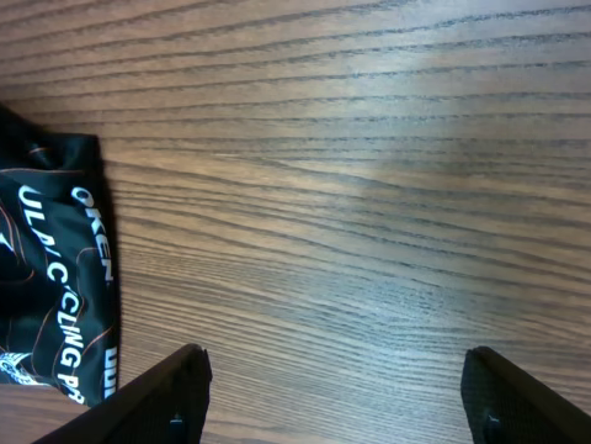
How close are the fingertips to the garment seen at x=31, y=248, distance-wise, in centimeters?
21.6 cm
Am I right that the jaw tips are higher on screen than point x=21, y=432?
yes
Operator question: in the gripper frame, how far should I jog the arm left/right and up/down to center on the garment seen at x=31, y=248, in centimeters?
left by 17.3 cm / down by 3.6 cm
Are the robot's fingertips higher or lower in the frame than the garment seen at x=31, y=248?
lower
